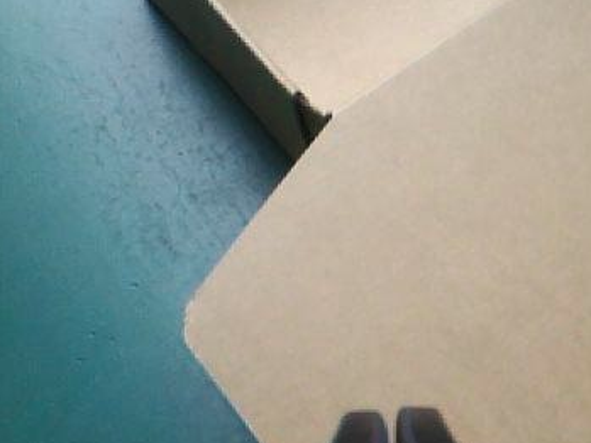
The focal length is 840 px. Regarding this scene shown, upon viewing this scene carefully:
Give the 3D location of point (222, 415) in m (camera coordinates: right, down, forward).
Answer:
(-0.033, 0.090, 0.389)

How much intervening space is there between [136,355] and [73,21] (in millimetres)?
209

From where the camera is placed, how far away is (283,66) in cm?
46.6

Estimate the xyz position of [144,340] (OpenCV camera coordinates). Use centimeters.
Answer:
(-7.2, 5.8, 41.1)

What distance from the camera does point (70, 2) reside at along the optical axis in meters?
0.509

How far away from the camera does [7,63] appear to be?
1.626 ft

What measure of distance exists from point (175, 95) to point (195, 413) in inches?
7.01

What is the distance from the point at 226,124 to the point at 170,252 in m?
0.078

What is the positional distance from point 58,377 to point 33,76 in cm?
17.7

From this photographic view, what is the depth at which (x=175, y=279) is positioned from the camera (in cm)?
42.3

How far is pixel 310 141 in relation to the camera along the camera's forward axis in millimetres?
373

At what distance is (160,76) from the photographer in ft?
1.570

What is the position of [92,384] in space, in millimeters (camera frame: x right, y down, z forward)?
(-94, 77, 405)

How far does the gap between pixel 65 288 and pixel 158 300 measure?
4.7 cm

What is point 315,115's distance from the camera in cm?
33.7

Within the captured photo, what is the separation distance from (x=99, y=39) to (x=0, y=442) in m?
0.227

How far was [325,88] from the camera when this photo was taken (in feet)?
1.492

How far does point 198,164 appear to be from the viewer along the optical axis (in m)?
0.450
